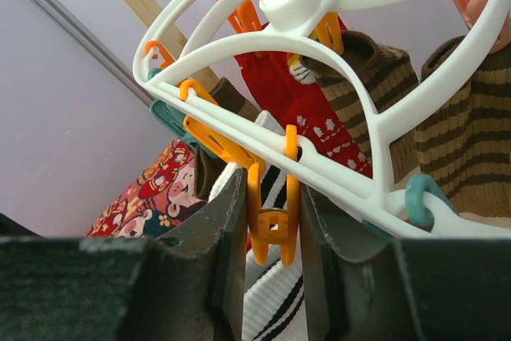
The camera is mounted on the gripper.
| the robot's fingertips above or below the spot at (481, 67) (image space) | below |
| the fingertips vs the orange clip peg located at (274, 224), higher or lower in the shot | higher |
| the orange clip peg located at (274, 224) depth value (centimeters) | 12.7 |
